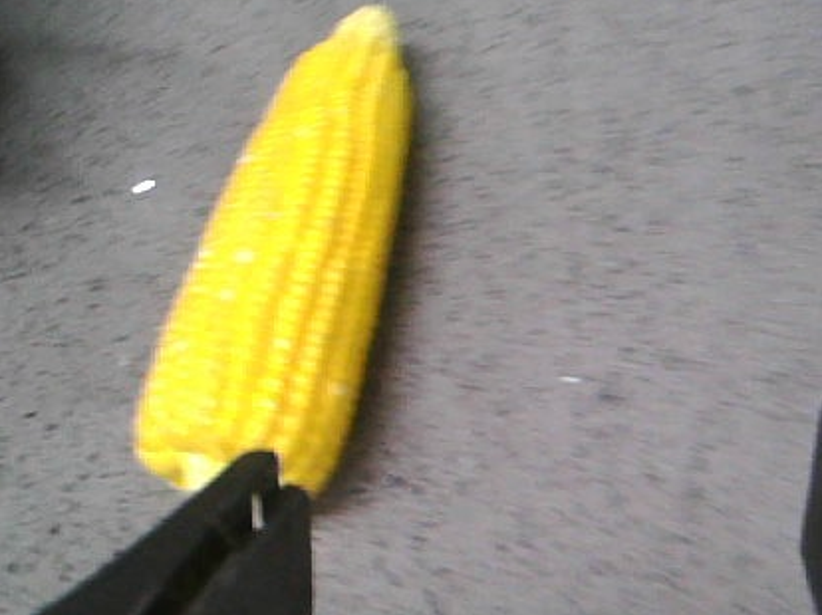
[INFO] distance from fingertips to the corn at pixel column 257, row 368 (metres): 0.143
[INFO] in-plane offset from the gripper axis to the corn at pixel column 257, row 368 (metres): 0.071 left / 0.042 down
